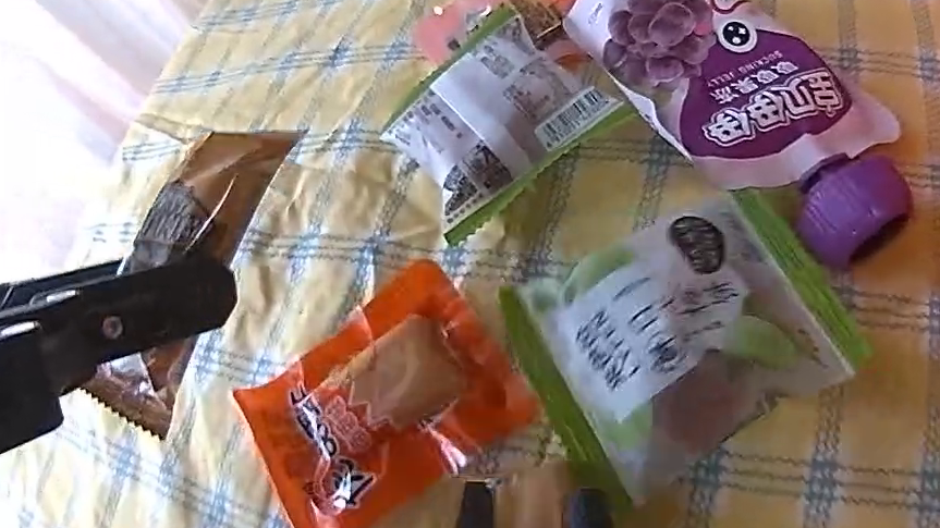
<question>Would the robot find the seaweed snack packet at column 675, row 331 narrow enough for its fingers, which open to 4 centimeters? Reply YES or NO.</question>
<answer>NO</answer>
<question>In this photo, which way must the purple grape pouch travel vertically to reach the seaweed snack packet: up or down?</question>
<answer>down</answer>
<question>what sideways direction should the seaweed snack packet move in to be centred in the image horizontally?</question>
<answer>left</answer>
